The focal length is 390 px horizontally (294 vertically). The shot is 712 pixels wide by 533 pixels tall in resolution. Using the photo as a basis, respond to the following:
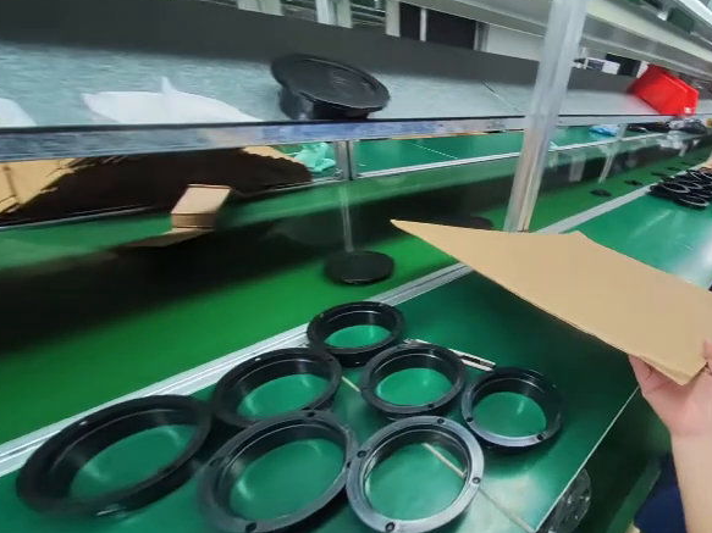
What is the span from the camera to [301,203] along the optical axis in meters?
1.250

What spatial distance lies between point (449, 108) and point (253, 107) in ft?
1.021

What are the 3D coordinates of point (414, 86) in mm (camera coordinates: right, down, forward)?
(82, -381, 620)

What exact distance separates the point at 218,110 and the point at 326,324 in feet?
1.162

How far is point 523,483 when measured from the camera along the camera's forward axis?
414 millimetres

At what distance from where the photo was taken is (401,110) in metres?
0.604

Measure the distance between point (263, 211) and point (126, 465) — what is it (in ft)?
2.465

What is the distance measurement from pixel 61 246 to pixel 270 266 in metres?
0.581

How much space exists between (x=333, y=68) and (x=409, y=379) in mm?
516

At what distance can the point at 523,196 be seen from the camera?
2.345 ft

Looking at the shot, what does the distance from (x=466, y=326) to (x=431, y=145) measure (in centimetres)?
366.8

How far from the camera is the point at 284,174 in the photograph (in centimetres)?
116.7

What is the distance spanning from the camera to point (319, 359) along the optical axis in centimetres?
53.7

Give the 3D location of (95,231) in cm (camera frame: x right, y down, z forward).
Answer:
(-47.2, -10.3, 106.4)

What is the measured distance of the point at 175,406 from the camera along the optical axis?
1.668 ft

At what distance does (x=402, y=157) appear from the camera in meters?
3.817

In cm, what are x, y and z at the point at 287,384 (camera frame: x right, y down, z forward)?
(-7.1, 19.2, 58.1)

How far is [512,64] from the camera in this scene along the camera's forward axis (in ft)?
2.693
